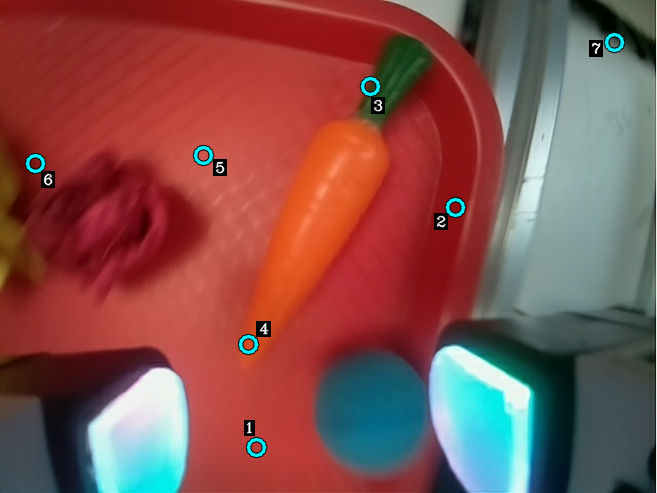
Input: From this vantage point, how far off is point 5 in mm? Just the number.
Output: 131
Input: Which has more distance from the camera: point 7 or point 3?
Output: point 7
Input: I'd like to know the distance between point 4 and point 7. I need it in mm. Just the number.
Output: 220
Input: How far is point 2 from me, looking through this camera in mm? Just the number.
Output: 122
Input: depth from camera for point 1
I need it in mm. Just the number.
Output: 137
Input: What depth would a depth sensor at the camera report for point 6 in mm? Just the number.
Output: 131
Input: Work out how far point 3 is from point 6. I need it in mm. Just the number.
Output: 138
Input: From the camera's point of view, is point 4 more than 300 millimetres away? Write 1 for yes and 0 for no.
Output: 0
